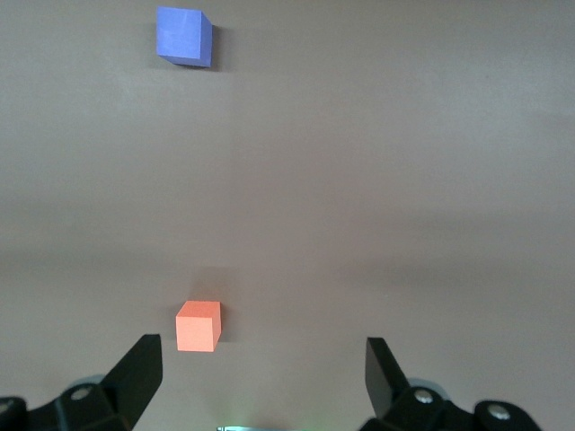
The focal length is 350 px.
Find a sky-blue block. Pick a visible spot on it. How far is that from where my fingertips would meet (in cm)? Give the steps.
Where the fingertips would meet: pixel (266, 343), depth: about 16.4 cm
Sky-blue block: pixel (184, 29), depth: about 45.8 cm
Forward = object depth - fingertip depth = 45.8 - 16.4 = 29.4 cm
Right of the fingertips: about -12.9 cm
Down from the fingertips: about -30.9 cm
Total distance = sqrt(forward^2 + right^2 + down^2) = sqrt(29.4^2 + (-12.9)^2 + (-30.9)^2) = 44.6 cm
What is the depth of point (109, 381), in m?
0.113
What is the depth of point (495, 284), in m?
0.605
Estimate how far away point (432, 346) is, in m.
0.636
